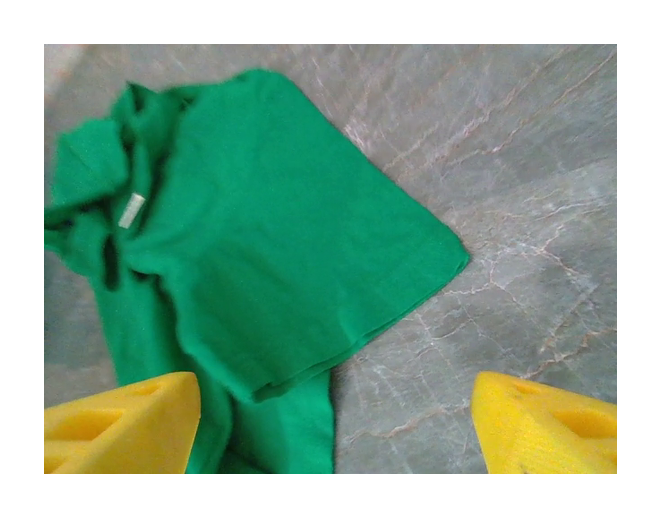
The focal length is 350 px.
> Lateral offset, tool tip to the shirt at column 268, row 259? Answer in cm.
4.4cm left
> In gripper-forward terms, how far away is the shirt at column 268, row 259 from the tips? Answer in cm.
about 13.9cm
